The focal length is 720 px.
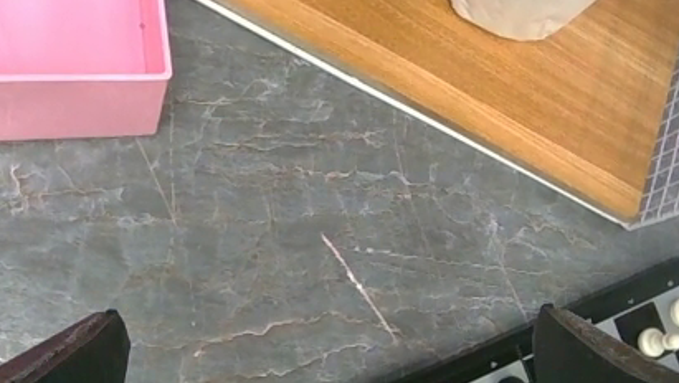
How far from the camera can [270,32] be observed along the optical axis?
0.388 m

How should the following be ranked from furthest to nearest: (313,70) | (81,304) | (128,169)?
(313,70)
(128,169)
(81,304)

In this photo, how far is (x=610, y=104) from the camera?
1.436 feet

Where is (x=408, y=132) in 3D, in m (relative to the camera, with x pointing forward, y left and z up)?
(0.402, -0.038, 0.032)

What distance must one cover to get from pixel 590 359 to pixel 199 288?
9.96 inches

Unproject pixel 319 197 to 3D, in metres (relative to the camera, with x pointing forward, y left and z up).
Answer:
(0.375, 0.011, -0.004)

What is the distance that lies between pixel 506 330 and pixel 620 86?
17.2 cm

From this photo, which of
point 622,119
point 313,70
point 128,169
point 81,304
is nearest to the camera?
point 81,304

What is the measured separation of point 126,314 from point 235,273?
0.181 feet

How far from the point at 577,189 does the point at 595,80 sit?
73 mm

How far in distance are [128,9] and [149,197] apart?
0.321 ft

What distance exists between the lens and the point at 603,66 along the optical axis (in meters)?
0.443

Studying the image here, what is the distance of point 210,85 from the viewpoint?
373 millimetres

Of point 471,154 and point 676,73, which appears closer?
point 471,154

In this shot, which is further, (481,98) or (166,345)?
(481,98)

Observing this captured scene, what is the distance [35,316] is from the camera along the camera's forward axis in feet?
1.040

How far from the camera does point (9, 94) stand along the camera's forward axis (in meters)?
0.283

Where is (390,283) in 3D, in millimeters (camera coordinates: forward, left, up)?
(375, -27, -49)

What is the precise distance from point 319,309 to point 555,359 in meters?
0.233

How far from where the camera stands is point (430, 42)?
407mm

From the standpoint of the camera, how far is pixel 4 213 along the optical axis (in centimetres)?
32.5

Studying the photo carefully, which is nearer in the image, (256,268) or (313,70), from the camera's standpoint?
(256,268)

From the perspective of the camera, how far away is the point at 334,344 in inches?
14.06
